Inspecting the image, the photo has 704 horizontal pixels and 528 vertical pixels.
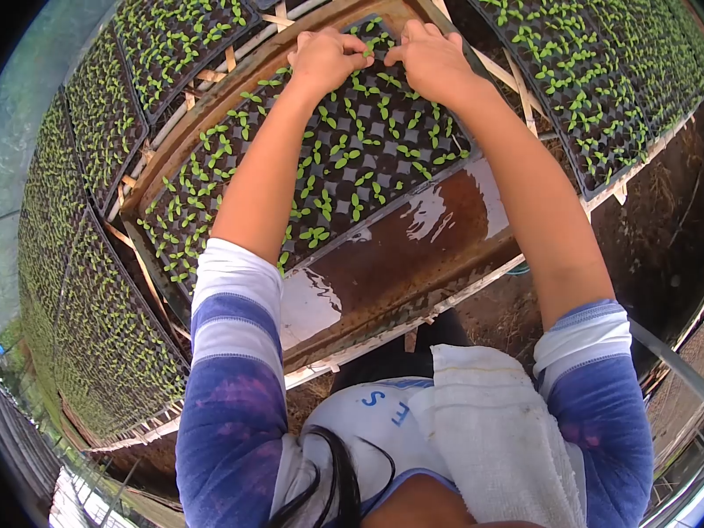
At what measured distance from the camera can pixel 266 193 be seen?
0.257m

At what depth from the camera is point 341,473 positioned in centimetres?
14.6

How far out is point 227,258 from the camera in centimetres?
24.5

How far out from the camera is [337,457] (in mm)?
158

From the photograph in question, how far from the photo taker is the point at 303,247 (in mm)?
429

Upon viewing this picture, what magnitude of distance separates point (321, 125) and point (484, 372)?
0.380 meters

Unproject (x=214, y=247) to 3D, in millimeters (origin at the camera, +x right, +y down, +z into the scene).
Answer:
(-140, -16, 250)

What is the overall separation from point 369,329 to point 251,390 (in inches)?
11.22

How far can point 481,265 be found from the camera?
0.398 metres

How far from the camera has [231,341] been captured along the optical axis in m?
0.199

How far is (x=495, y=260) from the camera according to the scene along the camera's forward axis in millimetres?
381

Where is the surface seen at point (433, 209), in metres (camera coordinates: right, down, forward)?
(0.131, -0.089, 0.419)

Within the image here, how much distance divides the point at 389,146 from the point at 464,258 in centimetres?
22.2

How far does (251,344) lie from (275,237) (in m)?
0.124

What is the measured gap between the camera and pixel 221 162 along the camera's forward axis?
15.69 inches

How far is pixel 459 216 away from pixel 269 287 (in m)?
0.315

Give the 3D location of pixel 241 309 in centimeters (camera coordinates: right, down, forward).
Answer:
(-9.9, 4.0, 22.5)

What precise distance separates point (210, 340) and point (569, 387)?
296mm
